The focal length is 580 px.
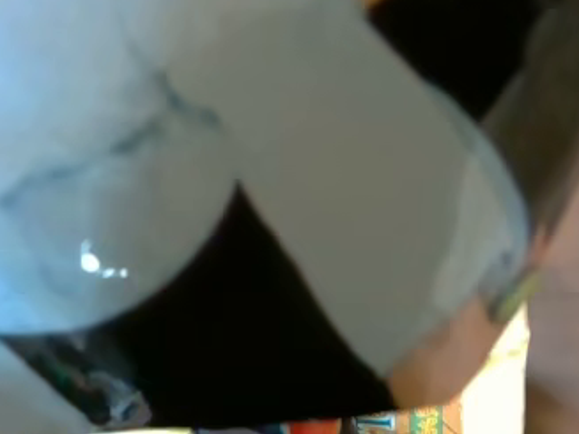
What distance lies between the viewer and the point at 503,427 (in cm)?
11.8

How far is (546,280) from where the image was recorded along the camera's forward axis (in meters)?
0.104

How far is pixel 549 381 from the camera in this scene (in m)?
0.116

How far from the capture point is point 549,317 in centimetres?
10.8
